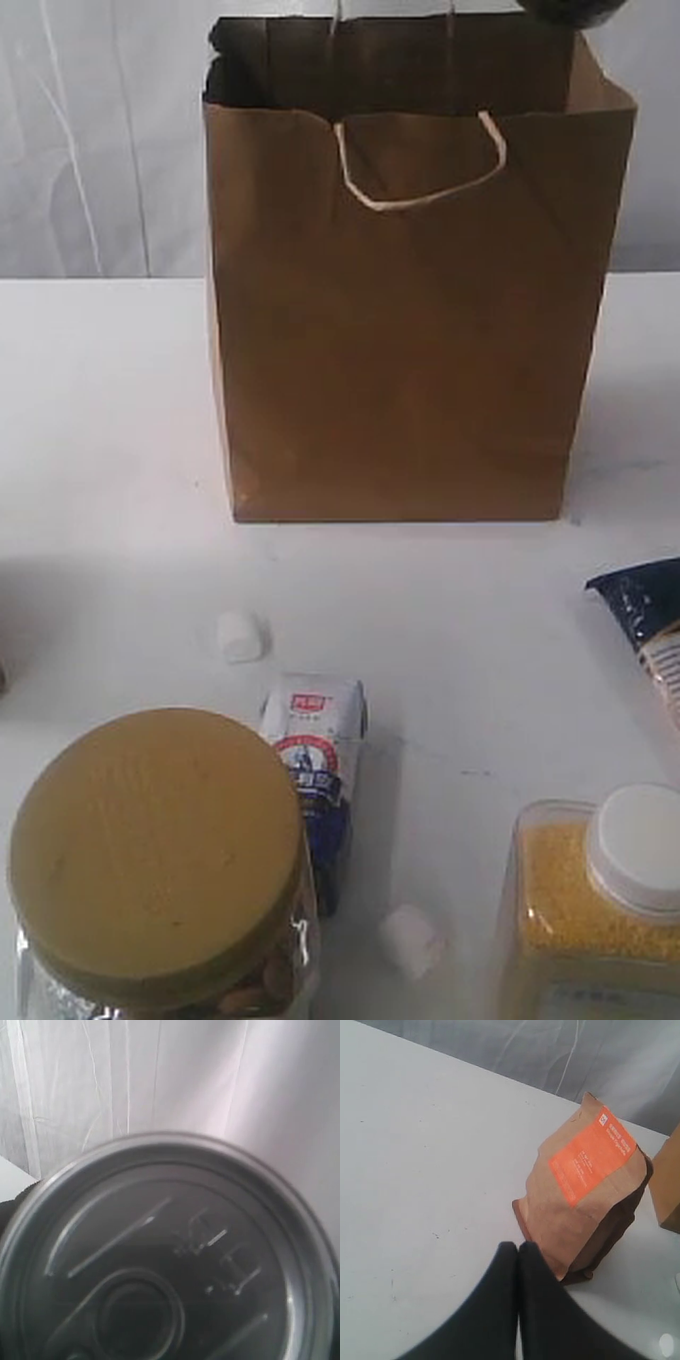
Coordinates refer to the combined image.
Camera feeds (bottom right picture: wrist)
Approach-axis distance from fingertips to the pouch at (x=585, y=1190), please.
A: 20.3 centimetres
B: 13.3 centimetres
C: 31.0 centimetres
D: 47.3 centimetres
A
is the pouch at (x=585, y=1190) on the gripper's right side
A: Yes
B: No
A
